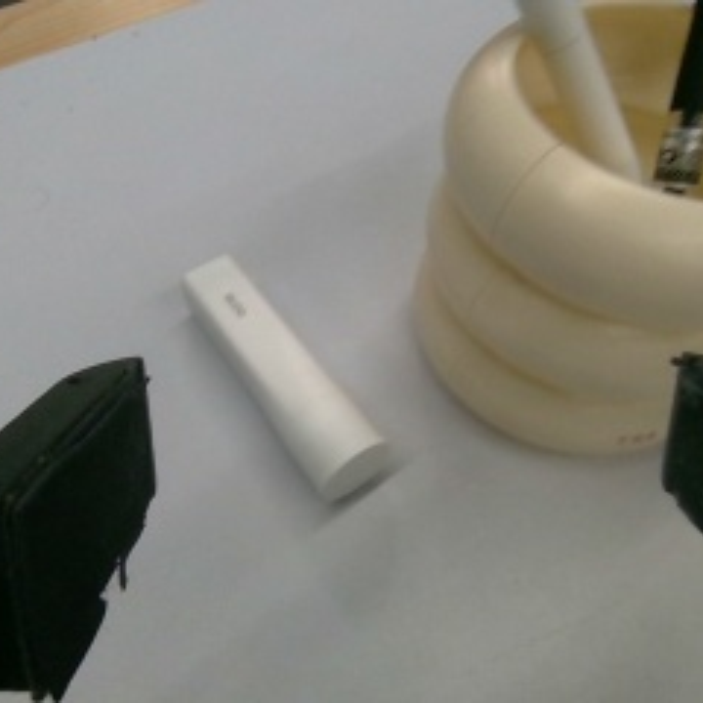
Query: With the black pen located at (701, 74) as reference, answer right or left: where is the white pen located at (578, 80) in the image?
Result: Left.
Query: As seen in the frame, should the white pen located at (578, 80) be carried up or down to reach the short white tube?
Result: Down.
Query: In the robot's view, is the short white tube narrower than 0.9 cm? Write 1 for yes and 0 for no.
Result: 0
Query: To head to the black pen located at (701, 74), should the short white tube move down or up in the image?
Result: Up.
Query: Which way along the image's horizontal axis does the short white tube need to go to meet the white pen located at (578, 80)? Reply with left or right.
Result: Right.
